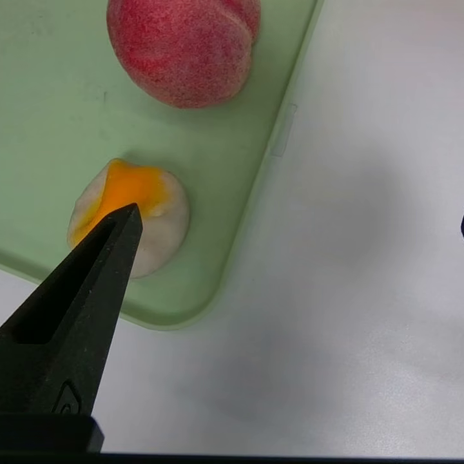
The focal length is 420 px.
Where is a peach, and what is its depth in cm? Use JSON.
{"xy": [182, 39], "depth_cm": 17.5}
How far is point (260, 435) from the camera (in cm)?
22.0
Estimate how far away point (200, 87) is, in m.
0.197
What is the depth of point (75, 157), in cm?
24.7
